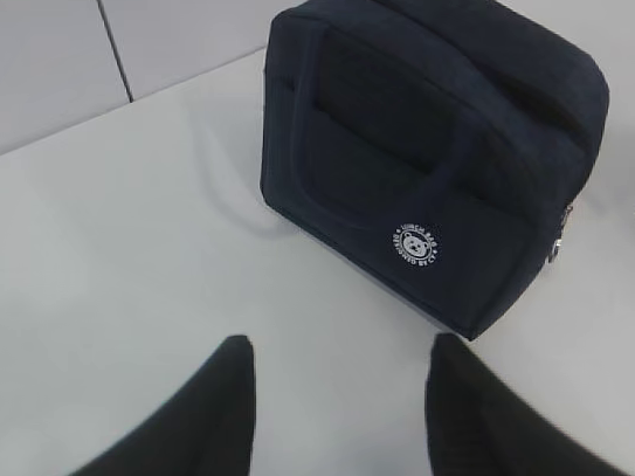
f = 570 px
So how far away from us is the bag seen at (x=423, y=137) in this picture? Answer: 33.6 cm
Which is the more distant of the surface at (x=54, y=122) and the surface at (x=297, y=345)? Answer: the surface at (x=54, y=122)
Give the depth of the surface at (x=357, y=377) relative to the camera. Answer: 42.4 cm
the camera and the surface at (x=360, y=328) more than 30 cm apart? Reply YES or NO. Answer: YES
